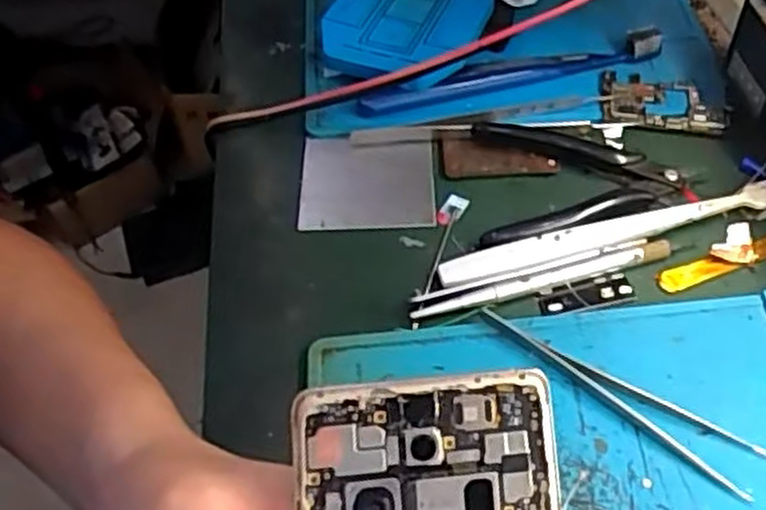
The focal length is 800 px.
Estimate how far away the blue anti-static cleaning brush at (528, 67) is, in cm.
46.9
